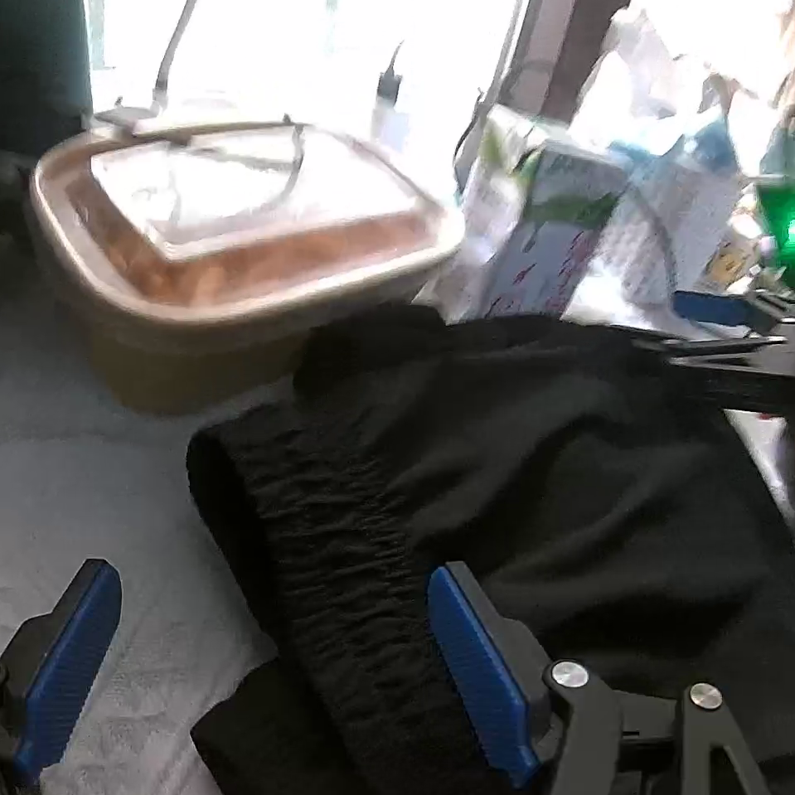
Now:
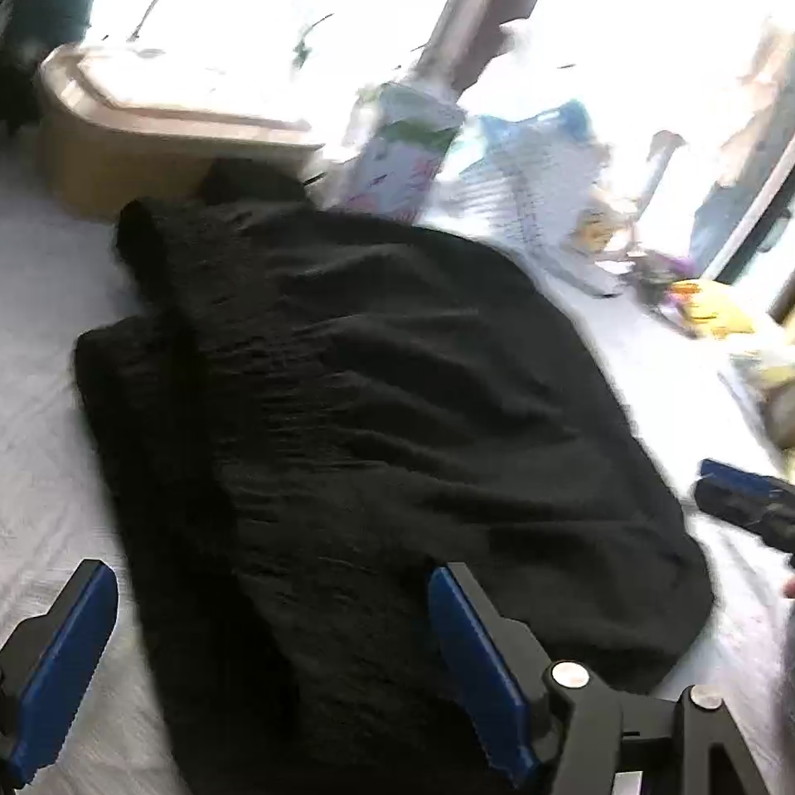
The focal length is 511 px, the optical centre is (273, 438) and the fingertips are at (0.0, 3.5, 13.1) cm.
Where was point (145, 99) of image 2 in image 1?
[198, 236]
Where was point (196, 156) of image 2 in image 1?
[283, 334]
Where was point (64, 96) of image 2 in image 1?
[76, 252]
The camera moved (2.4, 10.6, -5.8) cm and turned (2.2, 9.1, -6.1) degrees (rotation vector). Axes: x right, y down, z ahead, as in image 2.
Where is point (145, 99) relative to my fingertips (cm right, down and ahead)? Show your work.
Match in image 1: (198, 236)
Lens distortion: too large to triangulate
Depth by eye ~ 20.5 cm
Right of the camera ~ -6.3 cm
Down from the camera ~ -16.7 cm
Offset = (right, down, depth) - fingertips = (-6.3, -16.7, 20.5) - (0.0, 3.5, 13.1) = (-6.3, -20.2, 7.4) cm
Is that point where the fingertips would close? no
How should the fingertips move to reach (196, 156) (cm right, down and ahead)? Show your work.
Match in image 1: (283, 334)
Lens distortion: too large to triangulate
Depth by eye ~ 21.9 cm
Right of the camera ~ -3.8 cm
Down from the camera ~ -13.7 cm
Offset = (right, down, depth) - fingertips = (-3.8, -13.7, 21.9) - (0.0, 3.5, 13.1) = (-3.8, -17.2, 8.8) cm
Is that point where the fingertips would close? no
